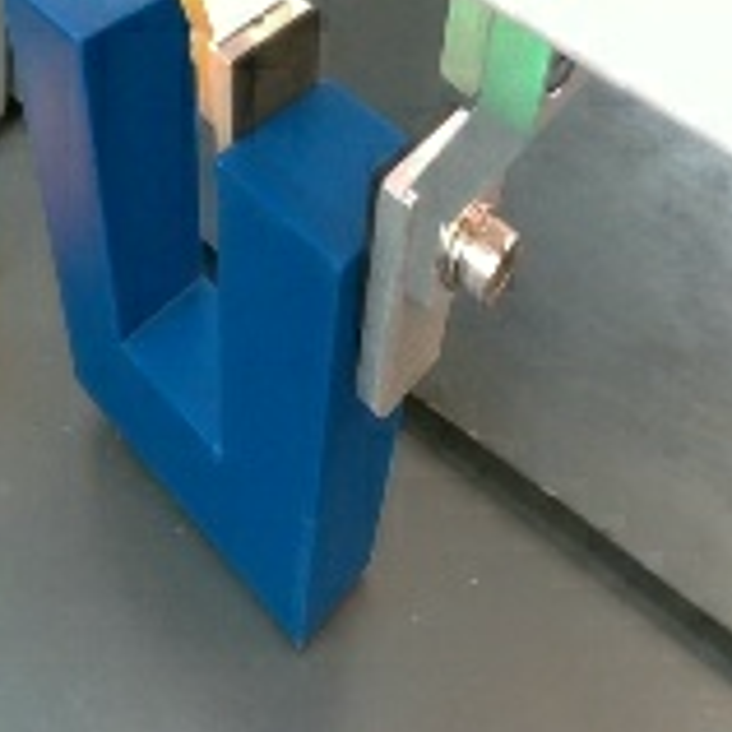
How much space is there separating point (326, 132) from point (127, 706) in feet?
0.39

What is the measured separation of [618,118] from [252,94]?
4.90 inches

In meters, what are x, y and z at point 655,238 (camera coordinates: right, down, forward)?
(0.080, -0.026, 0.215)

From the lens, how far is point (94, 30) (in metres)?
0.16

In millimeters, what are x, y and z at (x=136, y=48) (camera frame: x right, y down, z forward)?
(-54, -56, 169)

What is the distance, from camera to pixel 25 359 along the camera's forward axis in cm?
24.2

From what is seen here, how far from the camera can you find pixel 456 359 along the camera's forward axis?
0.756 feet

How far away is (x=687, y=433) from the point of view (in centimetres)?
20.6

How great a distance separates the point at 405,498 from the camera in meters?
0.22

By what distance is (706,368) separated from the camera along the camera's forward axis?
206mm

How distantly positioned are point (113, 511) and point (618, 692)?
147 mm

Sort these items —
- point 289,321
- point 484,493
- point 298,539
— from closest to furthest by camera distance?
point 289,321, point 298,539, point 484,493

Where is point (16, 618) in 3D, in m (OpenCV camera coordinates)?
(-0.097, 0.052, 0.188)

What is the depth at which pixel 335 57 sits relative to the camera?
0.845 feet

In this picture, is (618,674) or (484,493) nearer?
(618,674)

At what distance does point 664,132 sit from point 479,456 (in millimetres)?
87

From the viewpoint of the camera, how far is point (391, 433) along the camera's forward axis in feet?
0.58

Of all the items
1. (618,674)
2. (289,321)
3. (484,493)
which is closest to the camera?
(289,321)

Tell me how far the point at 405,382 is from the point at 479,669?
0.08m

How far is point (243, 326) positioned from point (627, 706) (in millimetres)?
125

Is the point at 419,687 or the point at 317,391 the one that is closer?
the point at 317,391

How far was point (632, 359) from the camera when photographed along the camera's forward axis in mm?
213

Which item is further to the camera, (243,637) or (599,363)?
(599,363)
